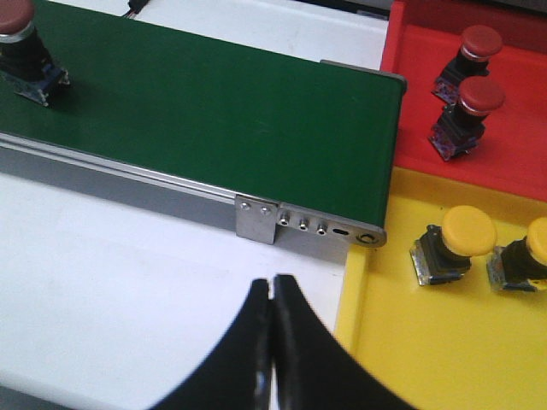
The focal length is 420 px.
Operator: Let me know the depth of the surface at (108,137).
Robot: 32.1 centimetres
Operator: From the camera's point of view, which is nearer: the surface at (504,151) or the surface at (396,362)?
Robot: the surface at (396,362)
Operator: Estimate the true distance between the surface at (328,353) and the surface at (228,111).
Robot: 28.5 centimetres
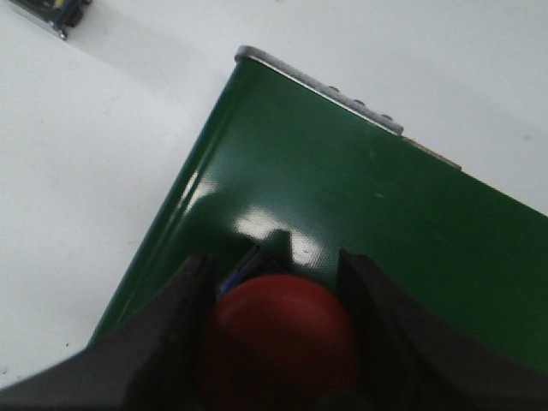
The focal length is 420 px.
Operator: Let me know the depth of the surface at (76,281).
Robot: 23.4 centimetres
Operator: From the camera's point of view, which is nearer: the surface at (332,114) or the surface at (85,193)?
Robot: the surface at (332,114)
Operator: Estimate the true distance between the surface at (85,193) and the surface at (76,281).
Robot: 4.8 centimetres
